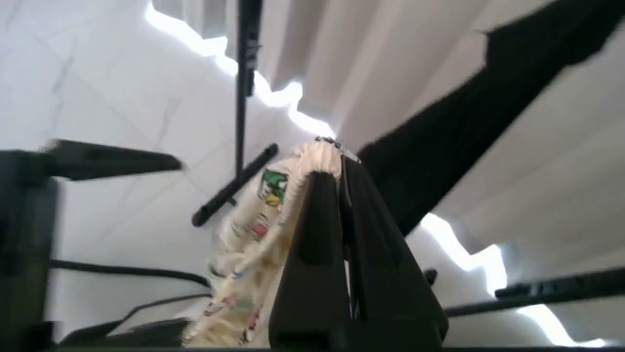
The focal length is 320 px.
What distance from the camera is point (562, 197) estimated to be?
76.4cm

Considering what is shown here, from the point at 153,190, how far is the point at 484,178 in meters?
1.005

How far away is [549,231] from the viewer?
83.8cm

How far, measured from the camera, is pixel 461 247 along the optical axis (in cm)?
110.0

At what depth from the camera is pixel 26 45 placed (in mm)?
1126

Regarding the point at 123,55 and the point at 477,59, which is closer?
the point at 477,59

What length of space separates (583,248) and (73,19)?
188.5 cm

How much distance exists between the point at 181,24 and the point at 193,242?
901mm

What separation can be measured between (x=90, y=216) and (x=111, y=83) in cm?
51.1

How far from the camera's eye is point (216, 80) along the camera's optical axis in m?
1.243

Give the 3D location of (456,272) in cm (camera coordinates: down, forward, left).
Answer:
(34.2, 108.8, -50.8)

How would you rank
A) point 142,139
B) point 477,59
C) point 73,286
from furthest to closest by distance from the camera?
point 142,139 > point 73,286 > point 477,59

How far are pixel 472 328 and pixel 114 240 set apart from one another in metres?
1.159

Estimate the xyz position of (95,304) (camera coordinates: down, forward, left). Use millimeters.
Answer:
(361, 857, 592)

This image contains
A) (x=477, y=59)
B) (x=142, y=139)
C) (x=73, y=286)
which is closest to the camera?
(x=477, y=59)

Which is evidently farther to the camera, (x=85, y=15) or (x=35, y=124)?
(x=85, y=15)

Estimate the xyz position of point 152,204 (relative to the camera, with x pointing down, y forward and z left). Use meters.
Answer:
(0.100, 0.999, 0.500)

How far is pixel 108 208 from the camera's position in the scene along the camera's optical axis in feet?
3.148

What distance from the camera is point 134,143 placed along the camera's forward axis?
1.073m

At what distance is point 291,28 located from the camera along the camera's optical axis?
39.85 inches

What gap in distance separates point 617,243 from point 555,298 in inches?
15.61

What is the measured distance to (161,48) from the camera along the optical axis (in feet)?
4.125

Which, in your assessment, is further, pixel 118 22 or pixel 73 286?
pixel 118 22
